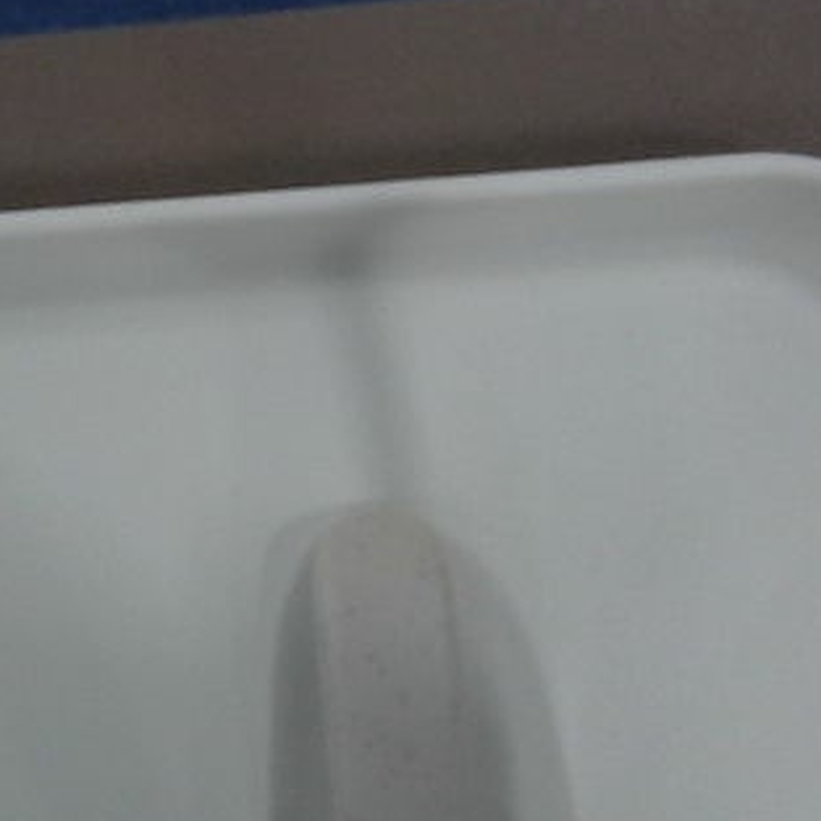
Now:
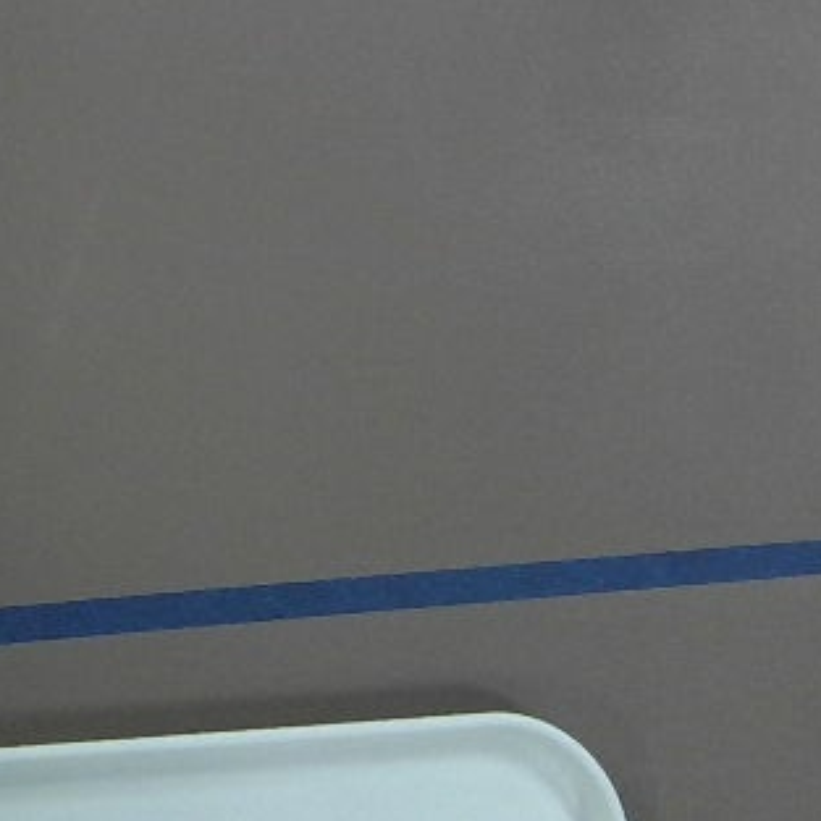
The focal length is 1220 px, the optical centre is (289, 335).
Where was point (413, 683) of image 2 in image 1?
[568, 124]
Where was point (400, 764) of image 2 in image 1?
[545, 275]
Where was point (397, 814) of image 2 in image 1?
[541, 368]
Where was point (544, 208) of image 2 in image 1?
out of view
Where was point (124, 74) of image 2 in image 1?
out of view
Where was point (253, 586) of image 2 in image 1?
out of view
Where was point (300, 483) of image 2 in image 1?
out of view
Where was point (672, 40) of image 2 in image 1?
out of view
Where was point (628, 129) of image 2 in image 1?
out of view
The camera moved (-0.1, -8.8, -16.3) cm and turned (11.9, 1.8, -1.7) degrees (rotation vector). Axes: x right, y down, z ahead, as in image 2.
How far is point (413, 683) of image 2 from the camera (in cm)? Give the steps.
In image 1: (568, 124)
Lens distortion: small
Without the rotation = (568, 124) rotated by (-11.9, -1.8, 1.7) degrees = (527, 388)
Parallax in y = 388 − 683 = -295 px
Pixels from centre = 388 − 335 = 53 px
Depth = (focal length × move down − pixels from centre × move ahead) / parallax = (1220 × (-8.8) − 53 × (-16.3)) / (-295) = (-10736 − (-863.9)) / (-295) = -9872.1 / (-295) = 33.5 cm
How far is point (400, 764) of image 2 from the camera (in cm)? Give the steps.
In image 1: (545, 275)
Lens distortion: small
Without the rotation = (545, 275) rotated by (-11.9, -1.8, 1.7) degrees = (506, 537)
Parallax in y = 537 − 764 = -227 px
Pixels from centre = 537 − 335 = 202 px
Depth = (focal length × move down − pixels from centre × move ahead) / parallax = (1220 × (-8.8) − 202 × (-16.3)) / (-227) = (-10736 − (-3292.6)) / (-227) = -7443.4 / (-227) = 32.8 cm
